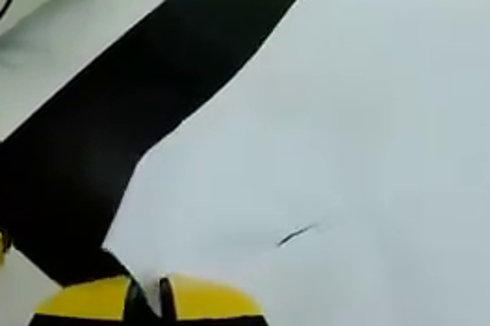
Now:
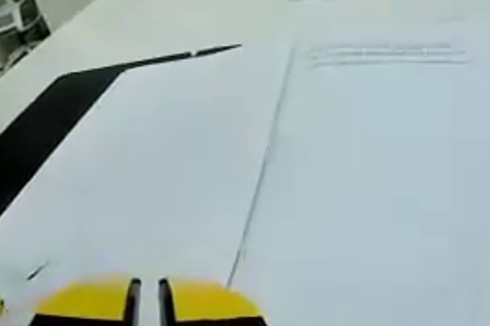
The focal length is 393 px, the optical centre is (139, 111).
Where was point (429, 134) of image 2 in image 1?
out of view
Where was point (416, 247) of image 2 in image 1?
out of view
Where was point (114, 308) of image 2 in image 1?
on the gripper
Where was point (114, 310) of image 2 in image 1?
on the gripper
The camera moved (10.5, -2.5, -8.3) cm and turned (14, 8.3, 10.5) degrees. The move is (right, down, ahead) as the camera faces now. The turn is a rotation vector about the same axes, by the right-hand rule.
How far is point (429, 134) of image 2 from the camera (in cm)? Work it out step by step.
Same point in image 1: out of view, so can't triangulate
Estimated depth ≈ 16.3 cm
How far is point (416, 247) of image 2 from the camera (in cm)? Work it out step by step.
Same point in image 1: out of view, so can't triangulate
Estimated depth ≈ 12.0 cm
